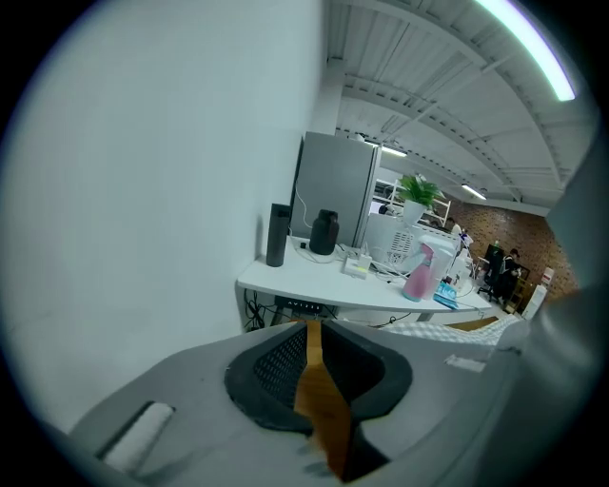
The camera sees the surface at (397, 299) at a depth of 423 millimetres.
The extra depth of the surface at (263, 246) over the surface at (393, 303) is 200 millimetres.
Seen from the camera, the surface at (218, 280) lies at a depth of 309 millimetres.
